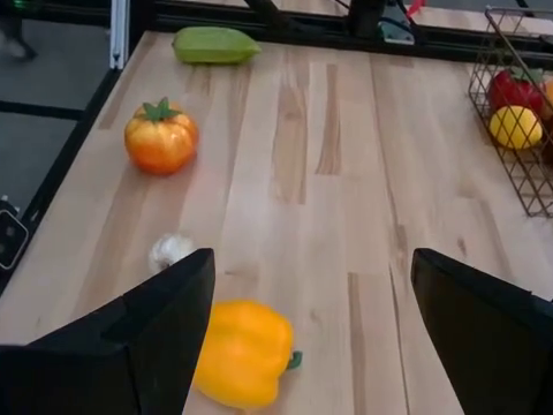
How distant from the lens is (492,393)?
0.073m

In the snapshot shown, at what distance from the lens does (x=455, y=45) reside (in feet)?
2.020

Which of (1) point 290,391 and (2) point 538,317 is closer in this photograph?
(2) point 538,317

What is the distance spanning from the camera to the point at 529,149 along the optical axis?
49.8cm

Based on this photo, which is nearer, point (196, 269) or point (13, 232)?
point (196, 269)

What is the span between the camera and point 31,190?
0.416 m

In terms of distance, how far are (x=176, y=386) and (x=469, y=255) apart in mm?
389

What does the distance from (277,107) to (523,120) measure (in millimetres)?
320

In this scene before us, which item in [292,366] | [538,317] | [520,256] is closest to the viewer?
[538,317]

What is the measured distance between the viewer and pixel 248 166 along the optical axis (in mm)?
454

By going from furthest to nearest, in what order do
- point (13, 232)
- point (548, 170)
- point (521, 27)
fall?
point (521, 27) → point (548, 170) → point (13, 232)

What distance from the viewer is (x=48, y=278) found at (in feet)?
1.170

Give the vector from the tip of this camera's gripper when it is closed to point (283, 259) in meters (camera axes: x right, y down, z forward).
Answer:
(-0.006, 0.035, 0.273)

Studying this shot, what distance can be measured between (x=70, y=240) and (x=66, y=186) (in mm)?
74

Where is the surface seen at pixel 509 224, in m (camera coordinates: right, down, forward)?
(0.269, 0.019, 0.423)

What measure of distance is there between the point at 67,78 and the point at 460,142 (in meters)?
1.975

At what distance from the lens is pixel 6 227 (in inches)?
13.50

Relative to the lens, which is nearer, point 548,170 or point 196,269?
point 196,269

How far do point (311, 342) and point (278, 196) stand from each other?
0.167 metres

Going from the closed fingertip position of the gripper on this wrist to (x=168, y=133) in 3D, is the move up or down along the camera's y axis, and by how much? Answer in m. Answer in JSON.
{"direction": "up", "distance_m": 0.096}

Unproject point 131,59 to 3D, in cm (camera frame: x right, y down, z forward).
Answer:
(-21.8, -22.4, 57.2)

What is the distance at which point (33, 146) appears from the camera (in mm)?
1609

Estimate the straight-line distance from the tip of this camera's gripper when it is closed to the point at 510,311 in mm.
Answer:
51

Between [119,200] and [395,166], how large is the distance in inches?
12.91

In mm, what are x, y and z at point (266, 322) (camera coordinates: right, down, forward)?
(-7, 83, 275)

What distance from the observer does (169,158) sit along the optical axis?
408 mm

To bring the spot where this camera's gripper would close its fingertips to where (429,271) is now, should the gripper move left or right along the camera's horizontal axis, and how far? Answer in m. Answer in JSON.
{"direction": "right", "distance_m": 0.025}
